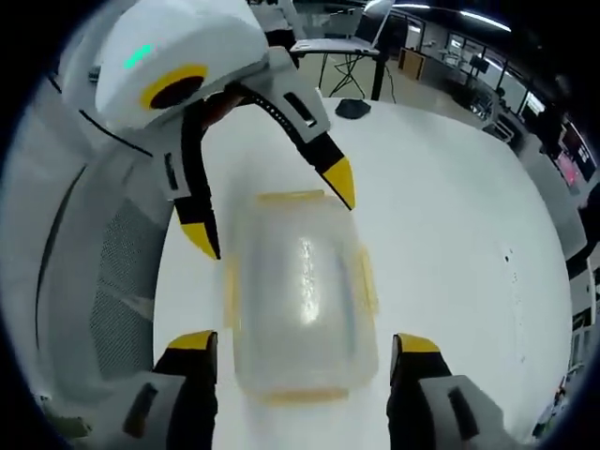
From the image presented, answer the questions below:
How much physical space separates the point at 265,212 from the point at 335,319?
16.5 cm

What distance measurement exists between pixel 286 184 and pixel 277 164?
0.049 meters

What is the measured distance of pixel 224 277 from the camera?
0.227 m

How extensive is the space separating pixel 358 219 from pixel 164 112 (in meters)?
0.244

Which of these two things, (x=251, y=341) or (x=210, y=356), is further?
(x=251, y=341)

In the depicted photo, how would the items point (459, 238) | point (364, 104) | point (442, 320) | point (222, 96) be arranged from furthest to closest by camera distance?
point (364, 104), point (459, 238), point (442, 320), point (222, 96)

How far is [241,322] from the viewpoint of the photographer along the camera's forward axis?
202mm

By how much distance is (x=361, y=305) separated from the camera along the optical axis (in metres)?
0.207

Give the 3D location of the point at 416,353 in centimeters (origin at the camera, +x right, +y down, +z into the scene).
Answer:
(5.5, 5.5, 7.0)

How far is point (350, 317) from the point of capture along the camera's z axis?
20.1cm

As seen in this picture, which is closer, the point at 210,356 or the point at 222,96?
the point at 210,356

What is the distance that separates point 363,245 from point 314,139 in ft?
0.527

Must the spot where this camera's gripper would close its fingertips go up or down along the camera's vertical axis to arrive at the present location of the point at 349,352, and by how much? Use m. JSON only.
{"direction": "down", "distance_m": 0.068}

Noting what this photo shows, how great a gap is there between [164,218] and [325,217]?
30.2 cm

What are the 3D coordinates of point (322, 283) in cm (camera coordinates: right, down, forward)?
(2.4, 5.2, 22.0)

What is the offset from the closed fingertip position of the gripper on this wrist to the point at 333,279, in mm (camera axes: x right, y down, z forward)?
(25, -7, 94)

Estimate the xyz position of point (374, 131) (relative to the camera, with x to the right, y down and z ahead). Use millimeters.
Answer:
(155, -226, 355)

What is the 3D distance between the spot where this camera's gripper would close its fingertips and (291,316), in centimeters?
8.6

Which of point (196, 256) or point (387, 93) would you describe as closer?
point (196, 256)

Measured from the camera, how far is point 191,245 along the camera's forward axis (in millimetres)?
249

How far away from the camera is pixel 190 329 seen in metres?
0.196

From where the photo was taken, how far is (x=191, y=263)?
0.236 metres

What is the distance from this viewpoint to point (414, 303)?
20.2cm

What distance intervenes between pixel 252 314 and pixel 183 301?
0.098 metres

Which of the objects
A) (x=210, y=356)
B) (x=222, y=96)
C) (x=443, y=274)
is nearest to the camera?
(x=210, y=356)

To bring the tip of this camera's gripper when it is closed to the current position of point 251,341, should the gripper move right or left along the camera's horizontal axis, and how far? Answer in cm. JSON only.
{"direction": "left", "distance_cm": 6.6}

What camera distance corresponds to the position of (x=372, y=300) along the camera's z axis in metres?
0.207
